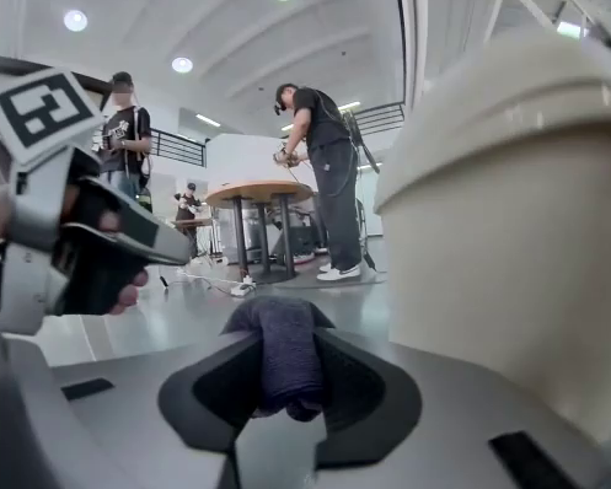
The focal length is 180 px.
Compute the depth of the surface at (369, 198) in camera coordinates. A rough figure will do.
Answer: 5.6 meters
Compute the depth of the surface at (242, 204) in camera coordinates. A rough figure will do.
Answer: 1.7 meters
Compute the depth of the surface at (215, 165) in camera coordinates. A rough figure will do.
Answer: 4.8 meters
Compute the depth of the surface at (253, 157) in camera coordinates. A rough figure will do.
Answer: 4.3 meters
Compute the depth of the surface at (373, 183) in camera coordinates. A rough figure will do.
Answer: 5.5 meters
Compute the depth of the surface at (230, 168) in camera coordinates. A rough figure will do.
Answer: 4.6 meters
